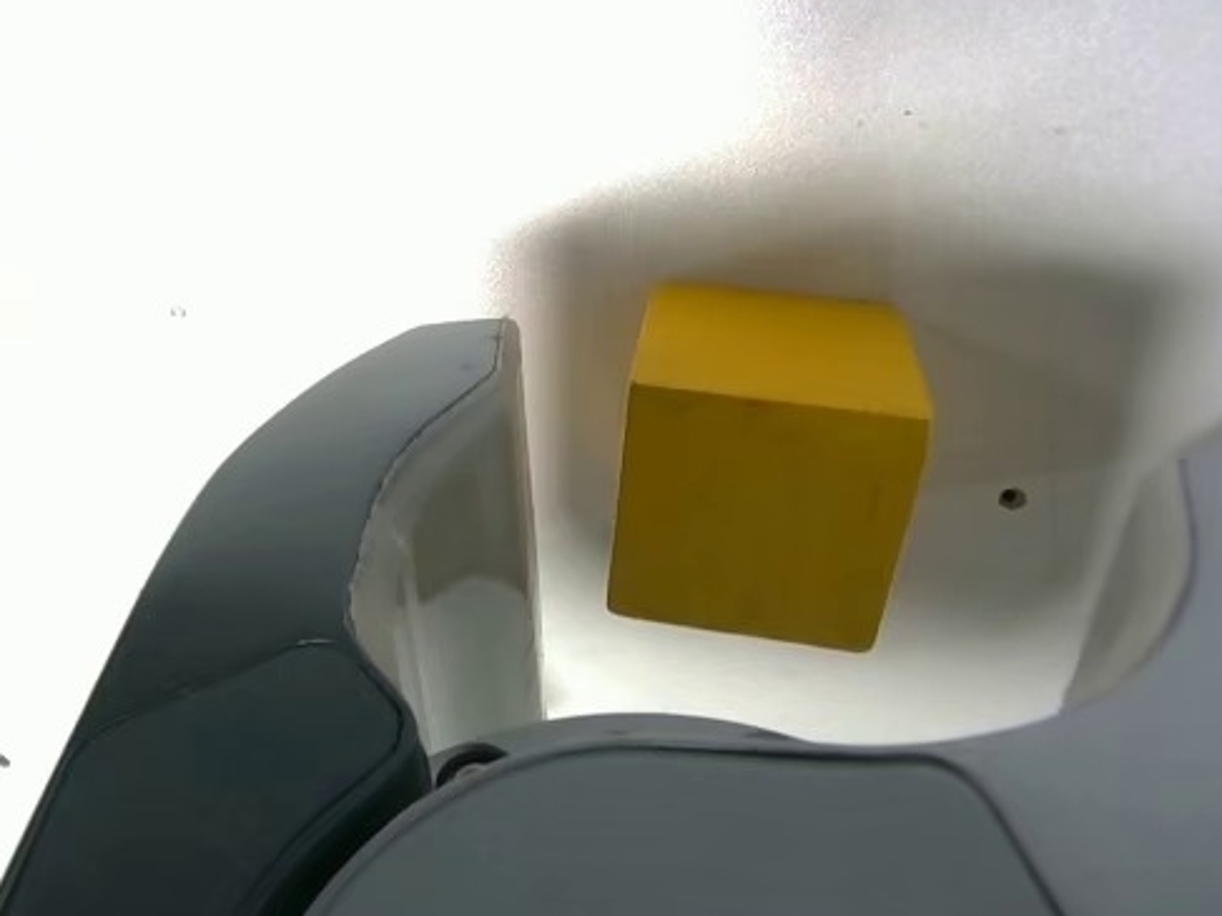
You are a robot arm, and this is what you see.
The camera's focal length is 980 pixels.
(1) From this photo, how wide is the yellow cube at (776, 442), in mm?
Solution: Roughly 39 millimeters.
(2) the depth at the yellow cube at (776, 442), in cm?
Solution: Roughly 13.1 centimeters.
